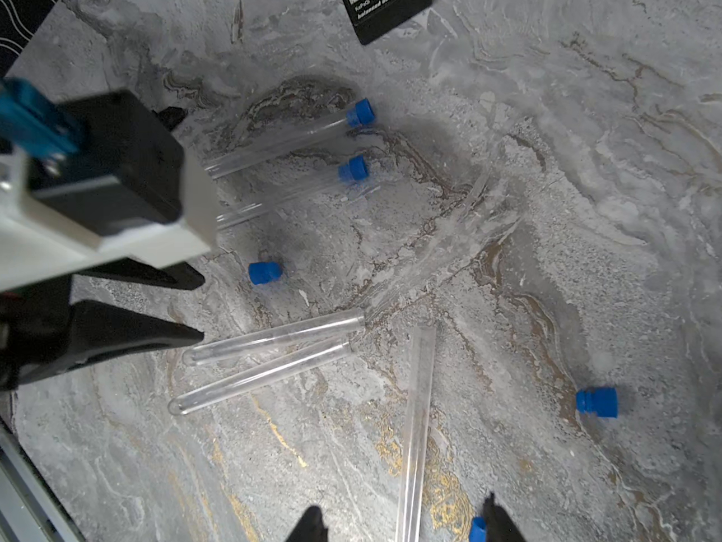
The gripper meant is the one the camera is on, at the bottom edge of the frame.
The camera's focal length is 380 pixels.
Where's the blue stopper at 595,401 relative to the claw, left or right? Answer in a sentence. To grasp the blue stopper at 595,401, the jaws have to slide right.
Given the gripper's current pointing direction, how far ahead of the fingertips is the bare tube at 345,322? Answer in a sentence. To be level with the bare tube at 345,322, the gripper must still advance 17.9 centimetres.
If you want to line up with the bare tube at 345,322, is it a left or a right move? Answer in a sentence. The lateral correction needed for the bare tube at 345,322 is to the left.
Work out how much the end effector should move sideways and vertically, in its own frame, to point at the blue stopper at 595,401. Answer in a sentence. The sideways and vertical offset from the gripper's axis to the blue stopper at 595,401 is 10.4 centimetres to the right and 4.8 centimetres down.
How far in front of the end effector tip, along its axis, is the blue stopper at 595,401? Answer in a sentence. Ignoring sideways offset, the blue stopper at 595,401 is ahead of the fingertips along the tool axis by 10.9 centimetres.
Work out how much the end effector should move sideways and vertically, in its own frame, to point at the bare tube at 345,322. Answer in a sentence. In the gripper frame, pointing the fingers straight at the bare tube at 345,322 calls for a shift of 4.8 centimetres to the left and 3.7 centimetres down.
